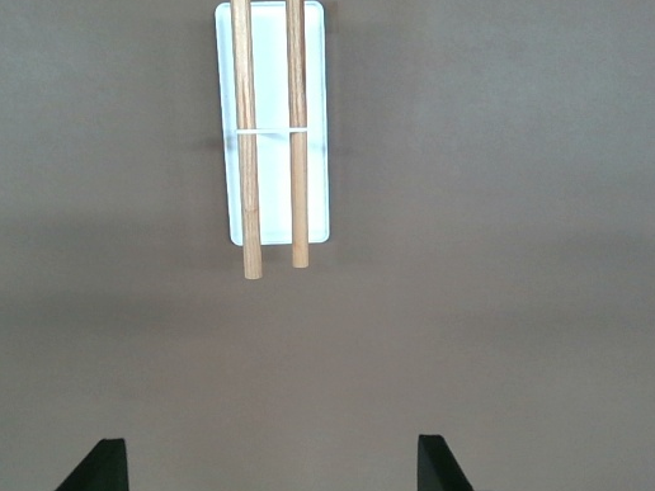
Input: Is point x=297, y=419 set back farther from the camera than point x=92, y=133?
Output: Yes.
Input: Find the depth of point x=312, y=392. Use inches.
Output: 22.3
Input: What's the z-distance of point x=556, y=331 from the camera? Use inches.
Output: 22.5
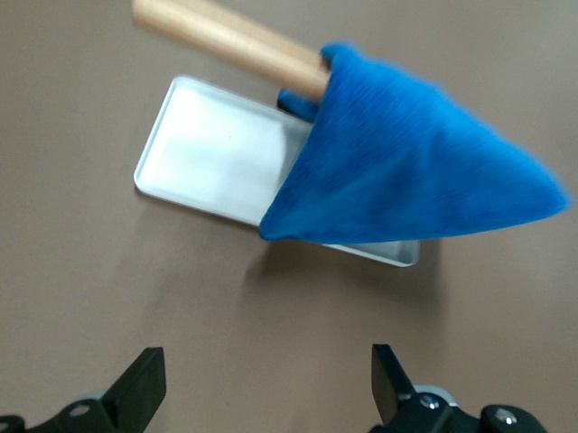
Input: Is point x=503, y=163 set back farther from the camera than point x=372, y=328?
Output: No.
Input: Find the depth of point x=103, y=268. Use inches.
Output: 9.3
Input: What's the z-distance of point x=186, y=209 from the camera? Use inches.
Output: 10.5
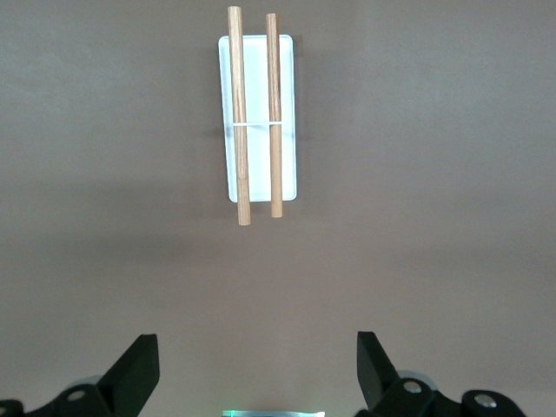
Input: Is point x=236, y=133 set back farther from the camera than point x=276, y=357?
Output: No.
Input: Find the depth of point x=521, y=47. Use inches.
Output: 19.3
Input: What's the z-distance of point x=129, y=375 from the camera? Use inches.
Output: 4.8
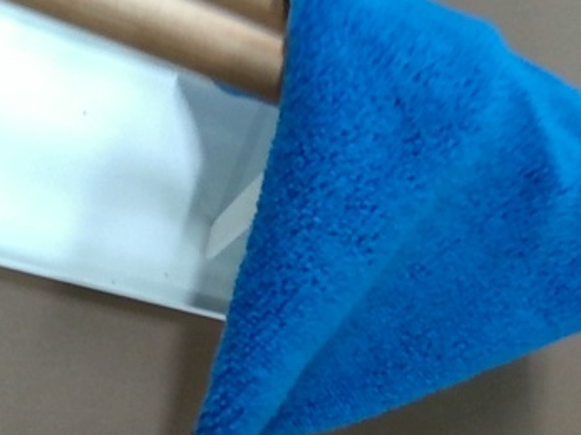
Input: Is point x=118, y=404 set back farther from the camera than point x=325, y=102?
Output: Yes.
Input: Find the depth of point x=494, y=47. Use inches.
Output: 6.0
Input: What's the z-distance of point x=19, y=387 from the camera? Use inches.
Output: 8.7
